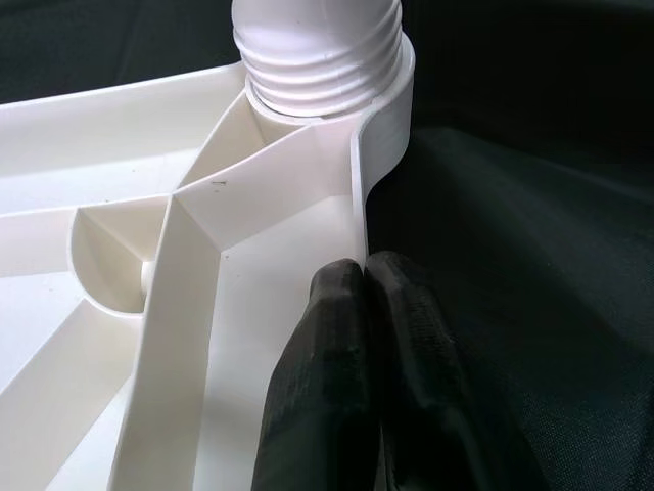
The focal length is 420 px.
What depth does the camera see the surface at (240, 370) at?
Answer: 5.2 in
Estimate the distance between the camera and the threaded socket at (316, 60).
Answer: 4.6 in
Estimate the true distance between the threaded socket at (316, 60) and the surface at (602, 409).
Answer: 4.7 in
Of the surface at (334, 202) and the surface at (602, 409), which one is farther from the camera?
Answer: The surface at (334, 202)
